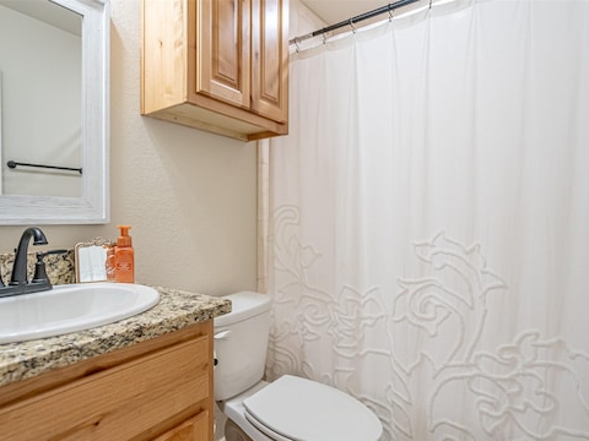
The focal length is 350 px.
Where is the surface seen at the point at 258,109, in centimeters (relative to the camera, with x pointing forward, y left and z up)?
(130, 14, 41)

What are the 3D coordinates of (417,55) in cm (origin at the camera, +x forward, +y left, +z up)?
(138, -46, 62)

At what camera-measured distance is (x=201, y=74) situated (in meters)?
1.06

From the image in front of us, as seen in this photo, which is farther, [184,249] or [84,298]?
[184,249]

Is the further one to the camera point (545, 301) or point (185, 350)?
point (545, 301)

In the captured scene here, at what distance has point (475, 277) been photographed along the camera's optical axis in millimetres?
1288

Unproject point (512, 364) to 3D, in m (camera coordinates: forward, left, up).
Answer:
(1.24, -0.71, -0.48)

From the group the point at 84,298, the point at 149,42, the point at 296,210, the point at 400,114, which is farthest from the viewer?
the point at 296,210

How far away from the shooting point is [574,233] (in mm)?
1168

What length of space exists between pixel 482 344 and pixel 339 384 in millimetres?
602

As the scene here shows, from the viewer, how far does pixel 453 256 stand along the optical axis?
4.33ft

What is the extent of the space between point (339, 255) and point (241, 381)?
66cm

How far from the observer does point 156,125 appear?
3.98 feet

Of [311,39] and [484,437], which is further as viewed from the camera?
[311,39]

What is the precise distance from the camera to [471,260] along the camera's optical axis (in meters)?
1.29

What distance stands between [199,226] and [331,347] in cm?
79

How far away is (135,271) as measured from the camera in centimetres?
116

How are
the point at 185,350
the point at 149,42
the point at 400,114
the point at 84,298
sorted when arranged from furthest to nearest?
1. the point at 400,114
2. the point at 149,42
3. the point at 84,298
4. the point at 185,350

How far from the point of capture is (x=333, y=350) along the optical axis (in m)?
1.58

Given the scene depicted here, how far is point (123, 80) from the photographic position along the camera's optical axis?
1111 millimetres

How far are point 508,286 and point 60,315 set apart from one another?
1363 mm

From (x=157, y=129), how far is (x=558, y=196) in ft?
4.39

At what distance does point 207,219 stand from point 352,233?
618mm
